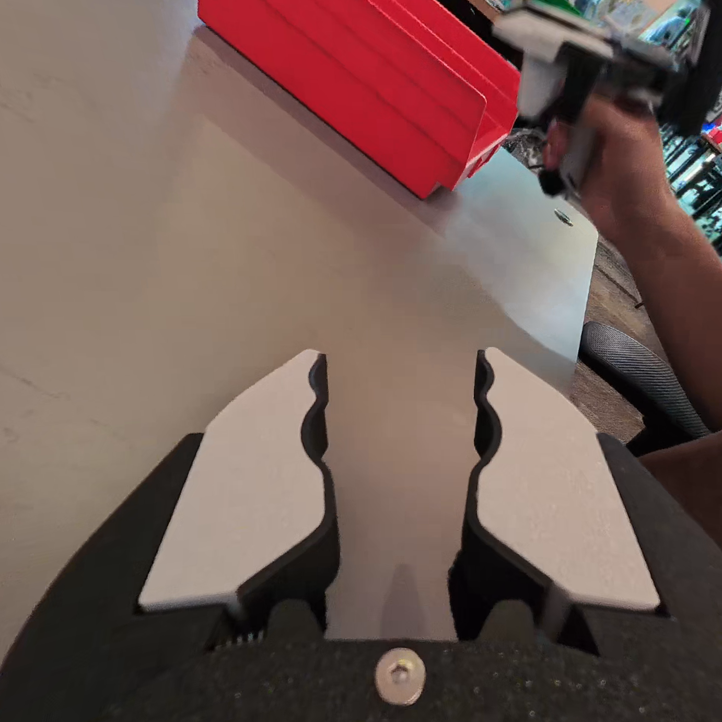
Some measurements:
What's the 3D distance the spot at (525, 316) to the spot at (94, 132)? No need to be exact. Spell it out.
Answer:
thirteen inches
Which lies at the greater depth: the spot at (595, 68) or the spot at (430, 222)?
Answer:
the spot at (430, 222)
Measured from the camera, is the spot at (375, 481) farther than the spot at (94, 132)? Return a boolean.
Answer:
false
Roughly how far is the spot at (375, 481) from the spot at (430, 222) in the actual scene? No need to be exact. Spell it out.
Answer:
eleven inches
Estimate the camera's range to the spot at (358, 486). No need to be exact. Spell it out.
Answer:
eight inches
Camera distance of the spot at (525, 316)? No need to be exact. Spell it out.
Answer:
fifteen inches
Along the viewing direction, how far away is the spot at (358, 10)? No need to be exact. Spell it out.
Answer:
fourteen inches
